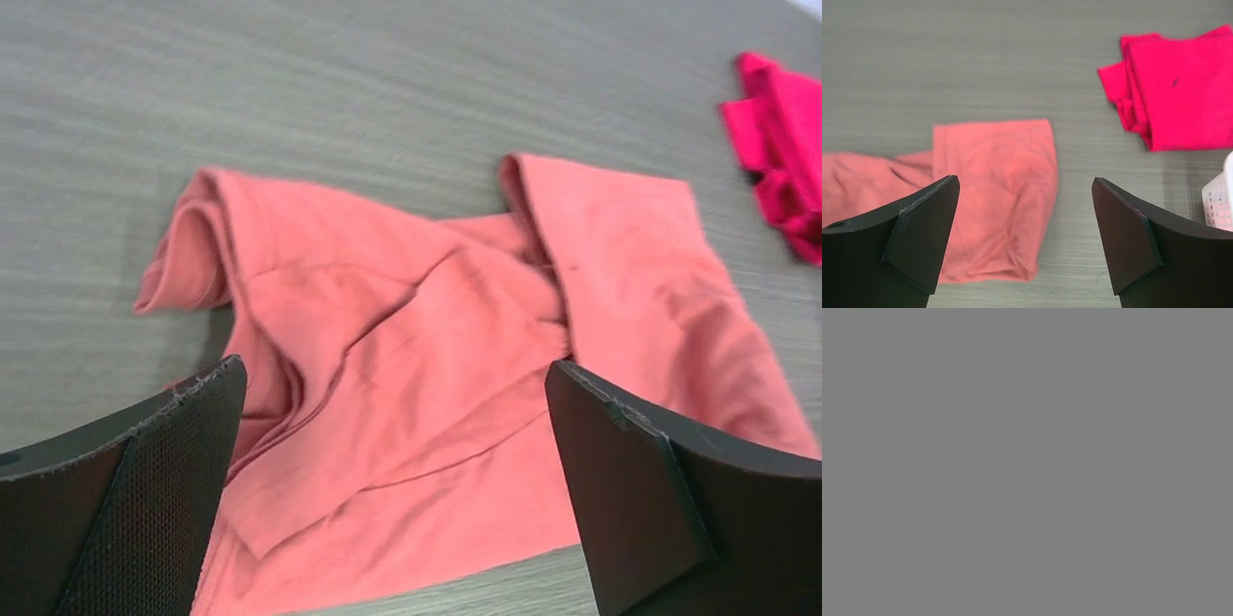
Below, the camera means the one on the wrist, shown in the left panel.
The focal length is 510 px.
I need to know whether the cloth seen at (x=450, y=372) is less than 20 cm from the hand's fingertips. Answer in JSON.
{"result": true}
